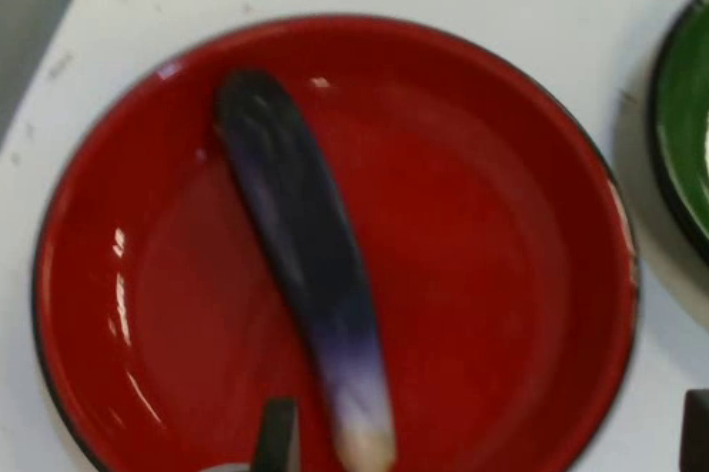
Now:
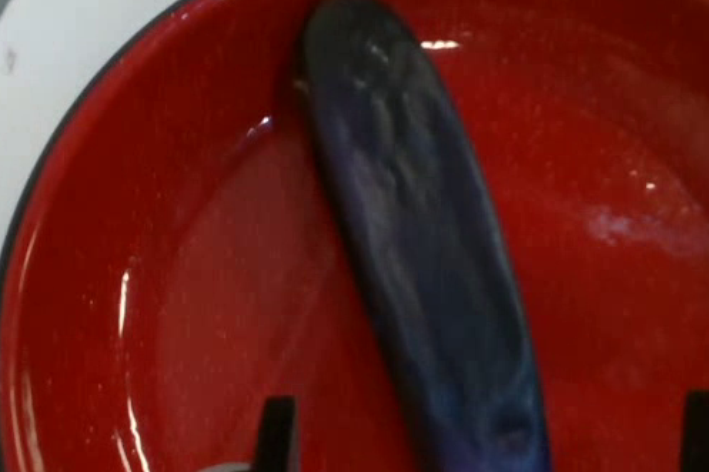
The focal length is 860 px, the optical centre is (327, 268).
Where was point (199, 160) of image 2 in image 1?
[157, 180]
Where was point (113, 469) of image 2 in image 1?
[113, 368]
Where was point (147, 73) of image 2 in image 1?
[120, 125]
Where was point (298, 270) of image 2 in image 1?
[226, 244]
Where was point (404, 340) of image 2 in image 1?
[287, 269]
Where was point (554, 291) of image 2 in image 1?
[391, 243]
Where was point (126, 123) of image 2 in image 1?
[108, 156]
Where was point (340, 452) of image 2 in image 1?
[258, 352]
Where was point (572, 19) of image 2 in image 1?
[390, 74]
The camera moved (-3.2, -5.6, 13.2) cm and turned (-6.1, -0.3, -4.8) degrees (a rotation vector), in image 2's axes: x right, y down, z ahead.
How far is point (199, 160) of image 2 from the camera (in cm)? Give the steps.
In image 1: (157, 180)
Lens distortion: small
Corrected for the turn = (157, 180) rotated by (6.1, 0.3, 4.8) degrees = (171, 72)
Disparity in y = 72 − 160 = -88 px
Pixels from centre = 72 − 268 = -196 px
Depth = (focal length × move down − pixels from centre × move ahead) / disparity = (860 × (-5.6) − (-196) × 13.2) / (-88) = (-4816 − (-2587.2)) / (-88) = -2228.8 / (-88) = 25.3 cm
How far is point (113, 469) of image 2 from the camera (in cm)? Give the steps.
In image 1: (113, 368)
Lens distortion: small
Corrected for the turn = (113, 368) rotated by (6.1, 0.3, 4.8) degrees = (115, 258)
Disparity in y = 258 − 469 = -211 px
Pixels from centre = 258 − 268 = -10 px
Depth = (focal length × move down − pixels from centre × move ahead) / disparity = (860 × (-5.6) − (-10) × 13.2) / (-211) = (-4816 − (-132)) / (-211) = -4684 / (-211) = 22.2 cm
